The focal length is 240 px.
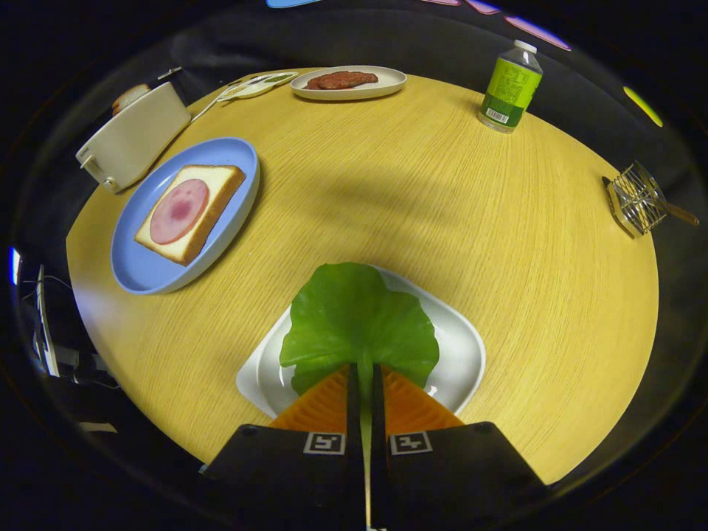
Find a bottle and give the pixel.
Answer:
(509, 88)

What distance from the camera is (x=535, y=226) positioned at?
7.33 inches

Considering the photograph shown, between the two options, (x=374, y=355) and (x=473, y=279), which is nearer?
(x=374, y=355)

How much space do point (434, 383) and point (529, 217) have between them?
0.198 meters

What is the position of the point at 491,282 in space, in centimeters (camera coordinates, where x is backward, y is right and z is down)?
(-16.9, 10.8, 1.5)

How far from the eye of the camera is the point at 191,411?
0.467ft

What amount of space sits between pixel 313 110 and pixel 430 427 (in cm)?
40.9

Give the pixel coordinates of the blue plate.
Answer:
(145, 273)

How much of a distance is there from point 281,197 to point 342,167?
7.0cm

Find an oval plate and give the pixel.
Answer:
(384,85)

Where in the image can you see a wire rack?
(636, 199)

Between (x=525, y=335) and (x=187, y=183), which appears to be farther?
(x=187, y=183)

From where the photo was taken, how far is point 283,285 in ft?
0.596

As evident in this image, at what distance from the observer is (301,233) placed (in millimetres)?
199

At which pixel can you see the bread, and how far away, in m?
(214, 199), 0.187 m

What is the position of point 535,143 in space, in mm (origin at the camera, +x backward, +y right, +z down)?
(-244, 271, -222)

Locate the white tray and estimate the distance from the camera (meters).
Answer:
(464,354), 0.145 meters

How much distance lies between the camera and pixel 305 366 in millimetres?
136

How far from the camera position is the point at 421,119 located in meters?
0.261

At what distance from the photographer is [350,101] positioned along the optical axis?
29.0 centimetres

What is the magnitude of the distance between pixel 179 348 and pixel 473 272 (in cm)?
26.6

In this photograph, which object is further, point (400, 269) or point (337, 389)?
point (400, 269)

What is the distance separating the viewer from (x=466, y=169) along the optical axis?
8.58 inches
